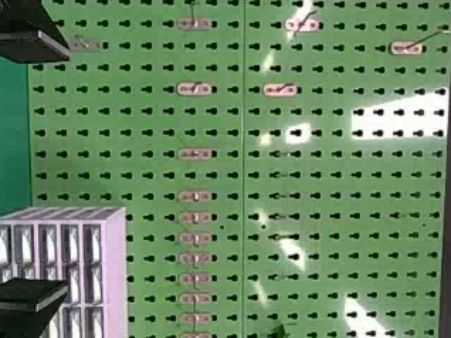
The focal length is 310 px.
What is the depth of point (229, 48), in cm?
70.7
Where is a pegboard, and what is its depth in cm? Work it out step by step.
Location: (339, 173)
Opposite edges: (31, 167), (446, 167)
Apparent span = 446 - 31 = 415 px
Physical span ≈ 99.2 cm
Depth = focal length · physical span / apparent span = 310 · 99.2 / 415 = 74.1 cm
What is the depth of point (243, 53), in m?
0.709
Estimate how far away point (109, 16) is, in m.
0.695
